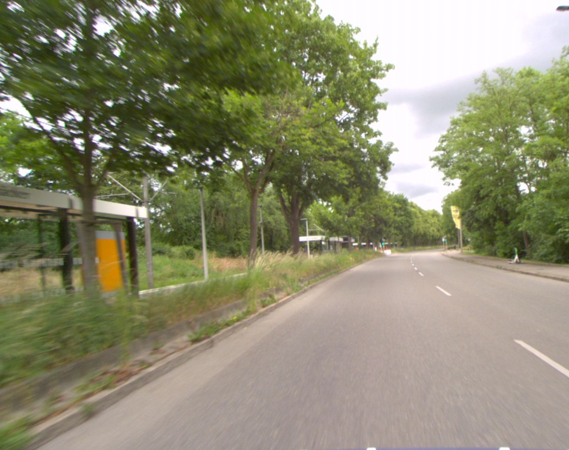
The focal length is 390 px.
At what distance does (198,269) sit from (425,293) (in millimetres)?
29348

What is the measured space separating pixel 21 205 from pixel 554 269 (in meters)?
20.7

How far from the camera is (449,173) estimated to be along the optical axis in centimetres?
3707

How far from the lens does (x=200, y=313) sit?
820cm

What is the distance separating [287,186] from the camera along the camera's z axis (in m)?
20.3

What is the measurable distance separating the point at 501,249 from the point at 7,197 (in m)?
31.7

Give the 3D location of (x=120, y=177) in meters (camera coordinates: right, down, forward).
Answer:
(-2.73, -0.80, 7.78)

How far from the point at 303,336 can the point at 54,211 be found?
19.3ft

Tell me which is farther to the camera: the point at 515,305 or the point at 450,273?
the point at 450,273

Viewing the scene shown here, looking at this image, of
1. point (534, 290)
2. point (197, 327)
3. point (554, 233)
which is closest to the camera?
point (197, 327)

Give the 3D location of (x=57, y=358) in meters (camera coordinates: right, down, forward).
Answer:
(-2.54, 1.57, 5.19)

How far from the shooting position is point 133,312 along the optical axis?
6.22 meters

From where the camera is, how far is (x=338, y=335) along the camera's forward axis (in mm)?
7590

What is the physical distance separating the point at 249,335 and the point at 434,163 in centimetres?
3679

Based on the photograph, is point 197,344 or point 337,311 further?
point 337,311

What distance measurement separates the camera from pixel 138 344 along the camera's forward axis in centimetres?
617

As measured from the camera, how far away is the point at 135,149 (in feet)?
17.9

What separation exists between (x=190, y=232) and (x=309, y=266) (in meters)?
32.6

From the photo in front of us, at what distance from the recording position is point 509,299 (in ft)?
33.3

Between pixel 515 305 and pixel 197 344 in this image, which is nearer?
pixel 197 344

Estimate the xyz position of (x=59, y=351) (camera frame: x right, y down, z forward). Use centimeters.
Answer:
(-247, 146, 510)

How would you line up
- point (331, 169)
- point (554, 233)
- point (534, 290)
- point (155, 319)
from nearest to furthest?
point (155, 319), point (534, 290), point (331, 169), point (554, 233)

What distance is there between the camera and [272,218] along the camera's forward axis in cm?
6442
